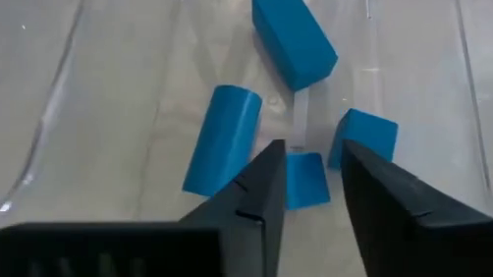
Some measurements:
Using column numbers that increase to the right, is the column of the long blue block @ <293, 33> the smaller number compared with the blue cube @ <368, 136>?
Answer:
Yes
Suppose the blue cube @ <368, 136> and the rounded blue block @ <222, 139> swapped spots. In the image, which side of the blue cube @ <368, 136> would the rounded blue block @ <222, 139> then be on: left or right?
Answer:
Right
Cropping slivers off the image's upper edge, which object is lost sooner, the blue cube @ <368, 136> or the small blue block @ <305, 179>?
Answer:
The blue cube
